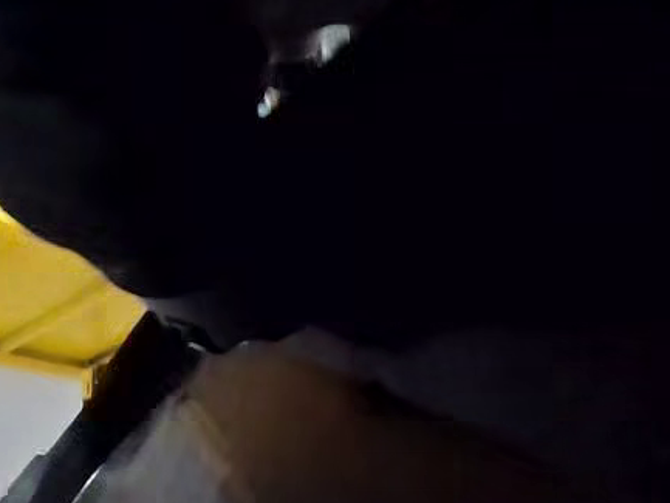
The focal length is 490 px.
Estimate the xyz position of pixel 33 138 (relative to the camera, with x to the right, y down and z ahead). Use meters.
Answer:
(-0.038, -0.014, 0.064)

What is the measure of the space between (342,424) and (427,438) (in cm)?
1.4

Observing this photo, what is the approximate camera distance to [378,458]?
62mm

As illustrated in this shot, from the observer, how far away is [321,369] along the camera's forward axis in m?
0.077

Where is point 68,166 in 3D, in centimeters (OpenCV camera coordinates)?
(-3.5, -1.1, 6.6)

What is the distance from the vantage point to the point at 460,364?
2.49 inches

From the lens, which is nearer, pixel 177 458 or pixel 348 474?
pixel 348 474

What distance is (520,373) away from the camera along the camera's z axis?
0.059 metres

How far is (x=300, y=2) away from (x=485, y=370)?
57 millimetres

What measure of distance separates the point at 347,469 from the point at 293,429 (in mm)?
13

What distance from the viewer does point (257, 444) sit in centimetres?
7.6

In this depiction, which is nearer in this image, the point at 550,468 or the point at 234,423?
the point at 550,468

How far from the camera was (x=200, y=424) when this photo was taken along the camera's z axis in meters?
0.089

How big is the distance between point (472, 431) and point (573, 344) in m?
0.016

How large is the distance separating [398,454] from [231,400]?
0.125 ft

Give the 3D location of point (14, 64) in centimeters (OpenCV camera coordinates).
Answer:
(-3.6, -2.1, 5.9)

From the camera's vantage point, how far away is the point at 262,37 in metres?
0.075

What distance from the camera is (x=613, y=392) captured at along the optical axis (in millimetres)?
54

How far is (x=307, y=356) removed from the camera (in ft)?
0.261

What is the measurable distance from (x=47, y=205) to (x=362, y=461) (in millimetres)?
57

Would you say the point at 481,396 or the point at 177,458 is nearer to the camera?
the point at 481,396
